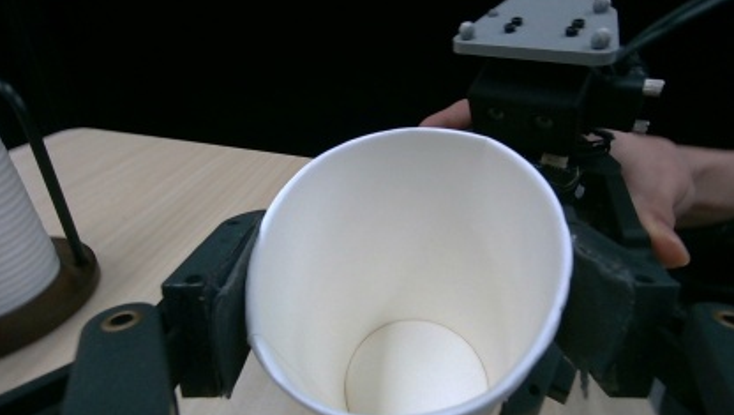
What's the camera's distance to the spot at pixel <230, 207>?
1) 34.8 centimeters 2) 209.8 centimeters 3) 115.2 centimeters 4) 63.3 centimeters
1

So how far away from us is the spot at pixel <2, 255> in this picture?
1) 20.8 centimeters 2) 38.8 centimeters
1

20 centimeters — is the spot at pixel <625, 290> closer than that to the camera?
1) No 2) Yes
2

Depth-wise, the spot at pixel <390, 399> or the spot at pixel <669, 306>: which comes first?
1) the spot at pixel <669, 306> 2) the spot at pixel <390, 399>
1

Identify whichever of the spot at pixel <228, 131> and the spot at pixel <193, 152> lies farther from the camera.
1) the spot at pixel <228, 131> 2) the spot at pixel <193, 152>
1

